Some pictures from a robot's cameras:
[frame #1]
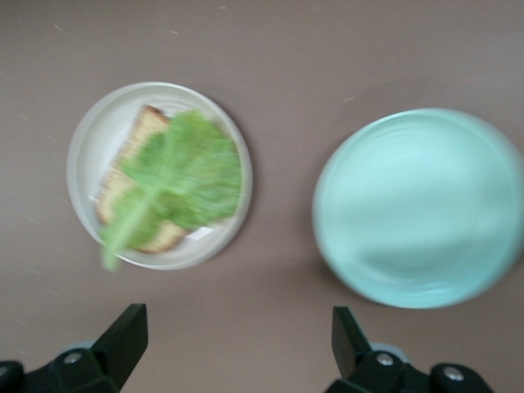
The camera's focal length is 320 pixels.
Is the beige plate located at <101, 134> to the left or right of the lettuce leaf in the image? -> left
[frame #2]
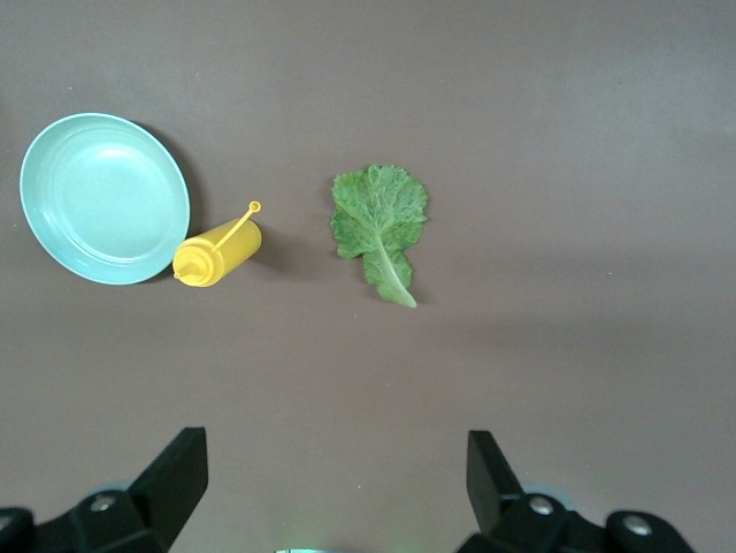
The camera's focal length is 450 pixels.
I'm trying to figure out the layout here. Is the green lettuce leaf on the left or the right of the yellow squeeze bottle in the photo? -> right
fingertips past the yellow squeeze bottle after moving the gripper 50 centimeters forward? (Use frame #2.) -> yes
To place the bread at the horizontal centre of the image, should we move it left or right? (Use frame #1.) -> right
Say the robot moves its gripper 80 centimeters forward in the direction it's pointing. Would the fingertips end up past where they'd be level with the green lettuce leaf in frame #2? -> yes
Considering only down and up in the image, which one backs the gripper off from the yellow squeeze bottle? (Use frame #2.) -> down
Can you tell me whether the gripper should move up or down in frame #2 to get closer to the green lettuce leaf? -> up
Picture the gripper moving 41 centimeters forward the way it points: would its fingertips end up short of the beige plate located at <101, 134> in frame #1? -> no
